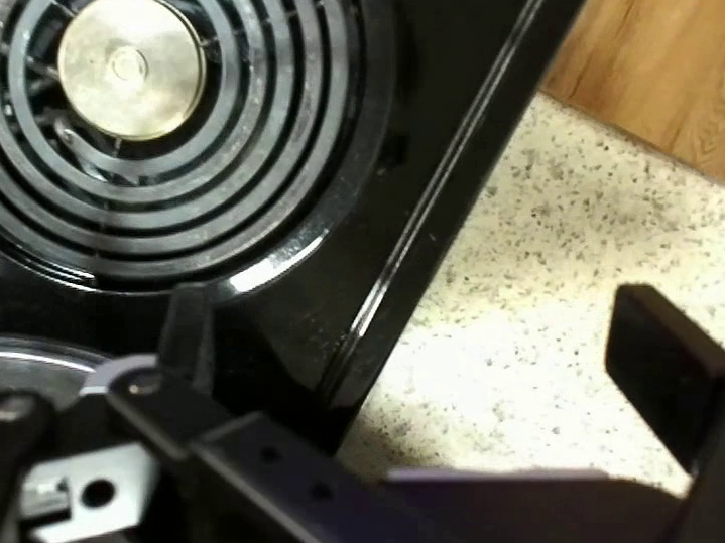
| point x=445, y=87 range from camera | 33.6cm |
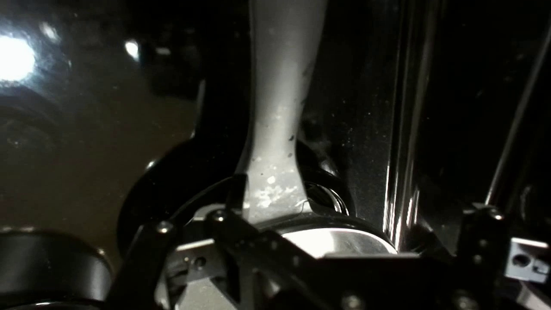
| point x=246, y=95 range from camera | 23.9cm |
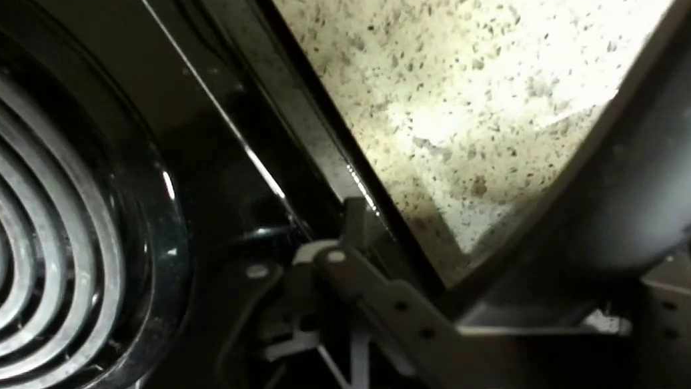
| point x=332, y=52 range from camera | 22.4cm |
